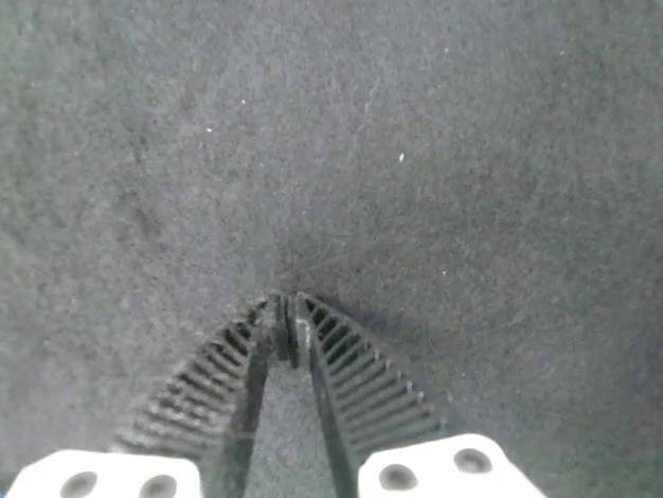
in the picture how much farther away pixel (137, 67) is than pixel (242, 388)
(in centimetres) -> 3 centimetres
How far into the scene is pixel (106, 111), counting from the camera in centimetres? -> 12 centimetres
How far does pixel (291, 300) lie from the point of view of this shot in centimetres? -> 12 centimetres
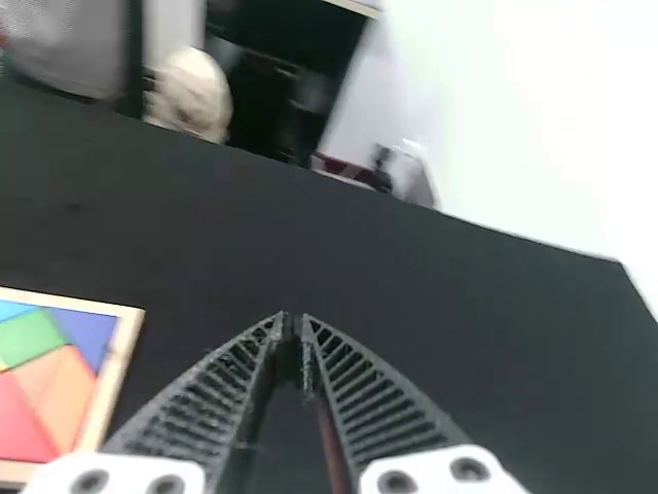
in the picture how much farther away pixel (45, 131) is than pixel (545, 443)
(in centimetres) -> 11 centimetres
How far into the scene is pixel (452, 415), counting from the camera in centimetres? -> 34 centimetres
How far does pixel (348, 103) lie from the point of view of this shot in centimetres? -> 191 centimetres
